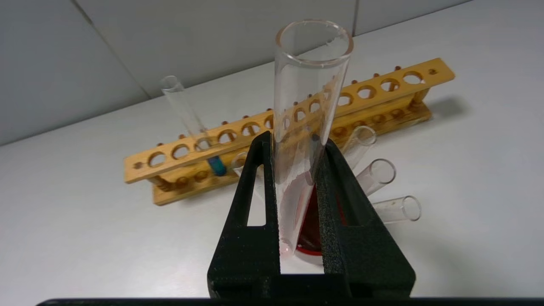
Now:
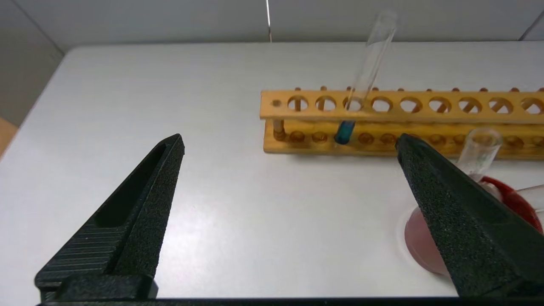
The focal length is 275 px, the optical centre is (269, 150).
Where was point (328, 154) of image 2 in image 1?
[214, 188]
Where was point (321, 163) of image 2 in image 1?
[210, 198]
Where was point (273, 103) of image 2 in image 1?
[136, 166]
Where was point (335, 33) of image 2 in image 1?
[202, 74]
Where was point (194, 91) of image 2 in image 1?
[85, 168]
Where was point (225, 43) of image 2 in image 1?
[108, 112]
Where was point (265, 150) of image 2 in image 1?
[157, 204]
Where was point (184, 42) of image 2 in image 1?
[69, 123]
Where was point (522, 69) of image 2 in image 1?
[358, 60]
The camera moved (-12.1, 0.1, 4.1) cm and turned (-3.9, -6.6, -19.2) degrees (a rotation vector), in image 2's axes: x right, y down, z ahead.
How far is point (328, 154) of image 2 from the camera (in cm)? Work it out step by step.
Same point in image 1: (214, 188)
Lens distortion: small
With the camera's turn undone = (214, 188) rotated by (3.9, 6.6, 19.2) degrees = (240, 154)
Shift in x = 240 - 328 = -88 px
Pixels from centre = 240 - 269 = -29 px
Depth = (focal length × move right - pixels from centre × move ahead) / shift = (275 × (-12.1) - (-29) × 4.1) / (-88) = (-3327.5 - (-118.9)) / (-88) = -3208.6 / (-88) = 36.5 cm
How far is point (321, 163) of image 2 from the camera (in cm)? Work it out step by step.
Same point in image 1: (210, 198)
Lens distortion: small
With the camera's turn undone = (210, 198) rotated by (3.9, 6.6, 19.2) degrees = (233, 162)
Shift in x = 233 - 321 = -88 px
Pixels from centre = 233 - 269 = -36 px
Depth = (focal length × move right - pixels from centre × move ahead) / shift = (275 × (-12.1) - (-36) × 4.1) / (-88) = (-3327.5 - (-147.6)) / (-88) = -3179.9 / (-88) = 36.1 cm
